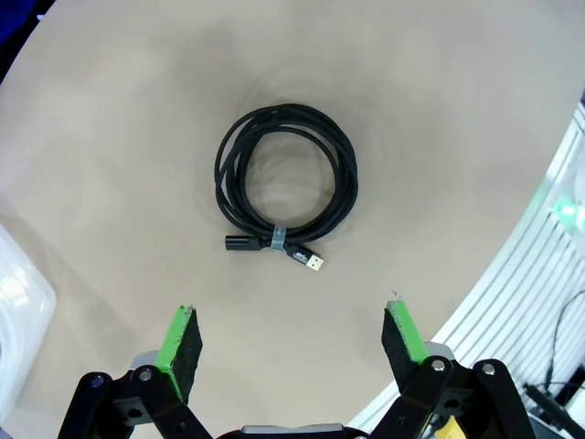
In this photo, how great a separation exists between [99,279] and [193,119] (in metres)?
0.194

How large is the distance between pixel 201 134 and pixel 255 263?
0.434ft

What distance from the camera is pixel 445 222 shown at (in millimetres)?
314

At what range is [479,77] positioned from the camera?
0.294 meters

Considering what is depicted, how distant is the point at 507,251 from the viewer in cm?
47.4

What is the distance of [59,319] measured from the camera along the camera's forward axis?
313mm

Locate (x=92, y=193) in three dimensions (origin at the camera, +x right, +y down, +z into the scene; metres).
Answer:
(-0.204, -0.033, 0.297)

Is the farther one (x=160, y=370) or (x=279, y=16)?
(x=279, y=16)

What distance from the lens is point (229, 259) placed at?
1.020 feet

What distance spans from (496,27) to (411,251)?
0.942ft

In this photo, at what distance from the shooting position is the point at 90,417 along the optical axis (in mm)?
72

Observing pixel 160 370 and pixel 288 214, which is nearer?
pixel 160 370

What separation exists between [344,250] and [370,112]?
13.4cm

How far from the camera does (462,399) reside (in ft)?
0.289

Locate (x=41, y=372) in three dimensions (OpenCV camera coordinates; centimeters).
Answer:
(-33.6, 19.8, 32.2)

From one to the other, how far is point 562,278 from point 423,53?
0.525 meters

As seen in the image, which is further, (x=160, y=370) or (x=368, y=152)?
(x=368, y=152)

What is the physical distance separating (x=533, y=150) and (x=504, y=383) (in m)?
0.341

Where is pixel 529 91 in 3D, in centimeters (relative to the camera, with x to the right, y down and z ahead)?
(28.2, -15.8, 29.7)

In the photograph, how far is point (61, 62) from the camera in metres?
0.276

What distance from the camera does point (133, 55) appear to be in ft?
0.920
